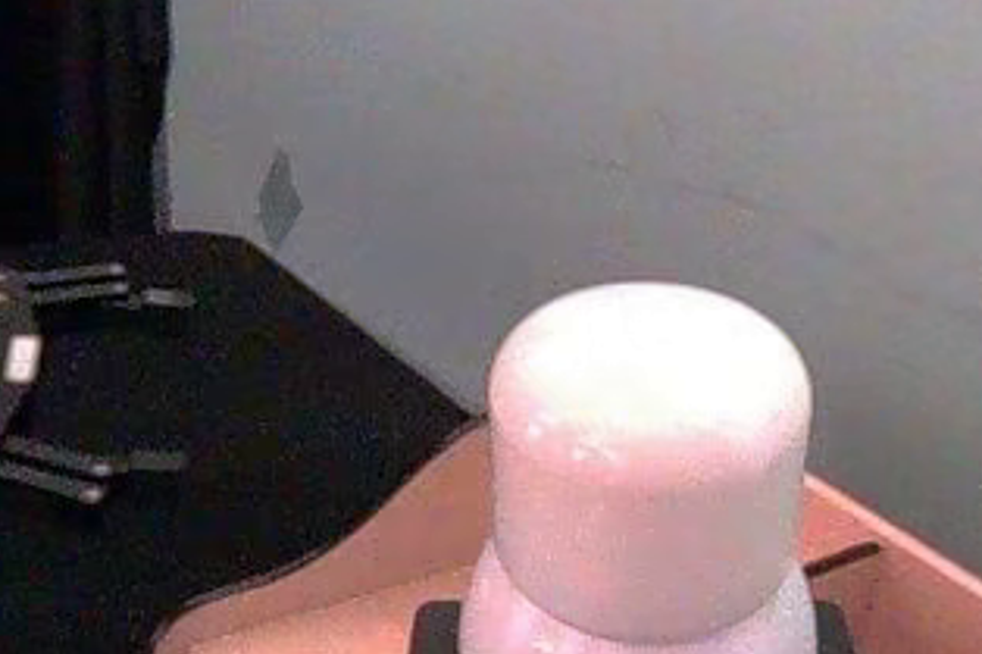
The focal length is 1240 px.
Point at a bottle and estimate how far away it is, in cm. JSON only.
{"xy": [636, 618], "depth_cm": 12.3}
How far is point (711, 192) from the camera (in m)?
0.538
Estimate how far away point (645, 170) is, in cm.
57.1
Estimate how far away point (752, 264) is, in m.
0.525
